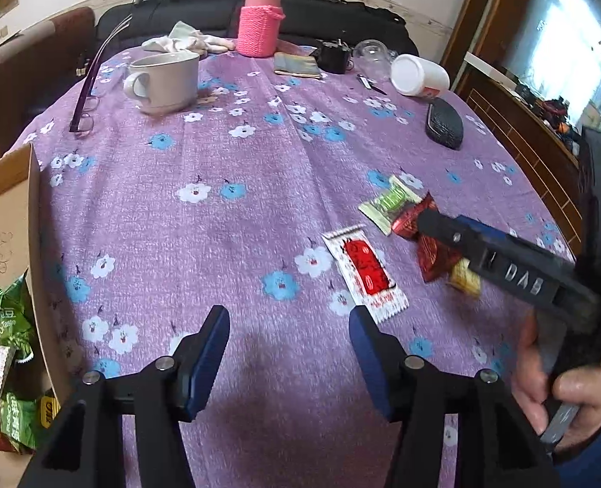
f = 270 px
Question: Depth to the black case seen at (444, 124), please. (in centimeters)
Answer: Somewhere near 31.7 centimetres.

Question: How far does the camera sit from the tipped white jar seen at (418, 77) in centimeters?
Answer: Roughly 37.7 centimetres from the viewpoint.

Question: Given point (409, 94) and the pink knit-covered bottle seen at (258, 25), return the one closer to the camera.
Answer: Going with the pink knit-covered bottle seen at (258, 25).

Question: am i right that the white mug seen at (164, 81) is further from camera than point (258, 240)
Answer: Yes

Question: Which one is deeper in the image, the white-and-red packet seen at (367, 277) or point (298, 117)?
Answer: I think point (298, 117).

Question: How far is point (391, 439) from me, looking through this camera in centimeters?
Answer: Point (391, 439) sits about 12.4 centimetres away.

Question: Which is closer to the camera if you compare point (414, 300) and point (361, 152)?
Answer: Going with point (414, 300).

